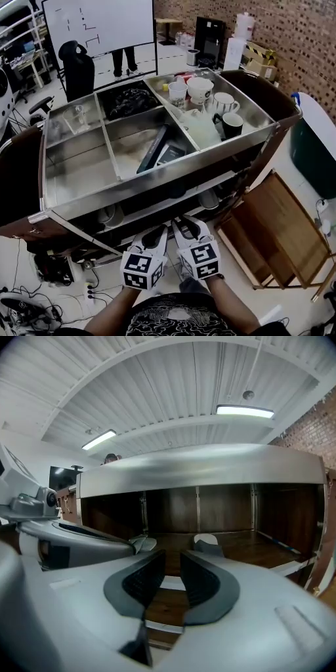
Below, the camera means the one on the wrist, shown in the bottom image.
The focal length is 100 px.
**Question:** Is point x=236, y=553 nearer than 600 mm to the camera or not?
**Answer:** yes

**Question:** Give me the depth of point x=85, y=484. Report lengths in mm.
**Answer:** 230 mm

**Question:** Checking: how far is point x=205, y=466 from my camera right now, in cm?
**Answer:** 15.8 cm

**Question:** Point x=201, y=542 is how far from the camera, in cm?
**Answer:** 31.7 cm

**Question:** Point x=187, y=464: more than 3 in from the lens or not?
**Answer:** yes

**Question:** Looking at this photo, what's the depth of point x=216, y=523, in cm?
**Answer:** 55.3 cm

